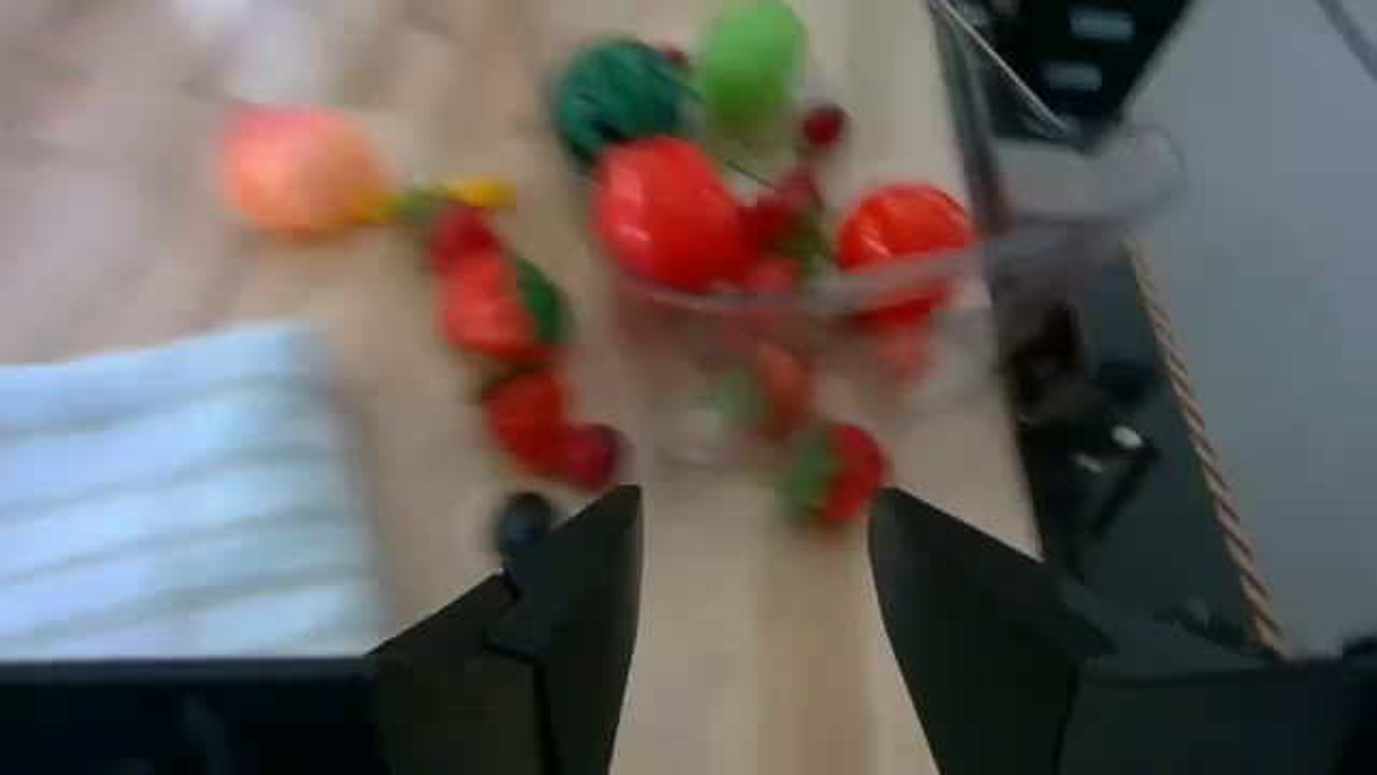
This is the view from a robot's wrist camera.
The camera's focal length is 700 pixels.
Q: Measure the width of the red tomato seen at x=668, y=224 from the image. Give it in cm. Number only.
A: 5.1
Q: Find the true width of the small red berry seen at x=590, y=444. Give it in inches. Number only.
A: 0.8
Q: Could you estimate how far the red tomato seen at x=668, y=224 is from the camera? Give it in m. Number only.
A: 0.248
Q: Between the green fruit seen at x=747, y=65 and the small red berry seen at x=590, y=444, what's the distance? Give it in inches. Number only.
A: 8.0
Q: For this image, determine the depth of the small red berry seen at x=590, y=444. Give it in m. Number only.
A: 0.239
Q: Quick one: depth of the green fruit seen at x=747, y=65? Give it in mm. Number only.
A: 328
